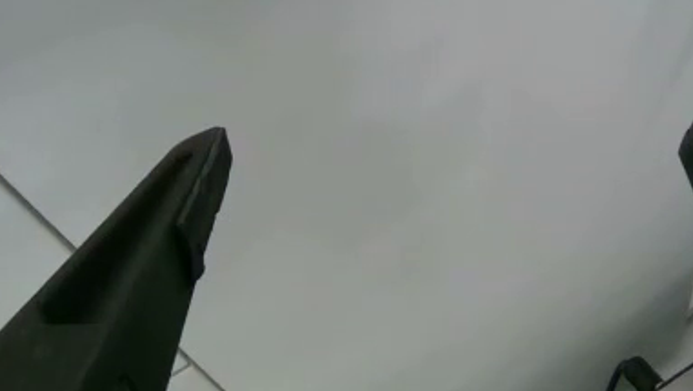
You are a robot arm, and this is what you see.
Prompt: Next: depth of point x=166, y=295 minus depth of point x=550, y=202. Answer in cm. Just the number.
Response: -23.3

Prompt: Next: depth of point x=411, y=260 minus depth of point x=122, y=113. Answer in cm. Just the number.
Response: 10.9

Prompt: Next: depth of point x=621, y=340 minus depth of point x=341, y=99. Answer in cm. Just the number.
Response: 31.5

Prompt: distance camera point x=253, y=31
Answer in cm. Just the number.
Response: 20.0

